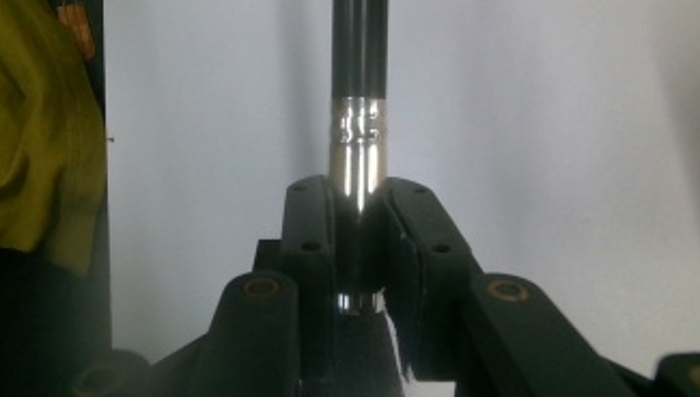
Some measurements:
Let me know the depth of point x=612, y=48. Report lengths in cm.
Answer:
18.1 centimeters.
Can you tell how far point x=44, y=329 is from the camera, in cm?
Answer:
24.0 centimeters.
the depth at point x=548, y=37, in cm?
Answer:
18.2 centimeters.
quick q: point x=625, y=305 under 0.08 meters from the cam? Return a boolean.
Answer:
False
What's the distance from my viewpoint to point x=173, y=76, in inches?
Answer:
7.2 inches.
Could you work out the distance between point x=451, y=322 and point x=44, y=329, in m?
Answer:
0.250 meters.
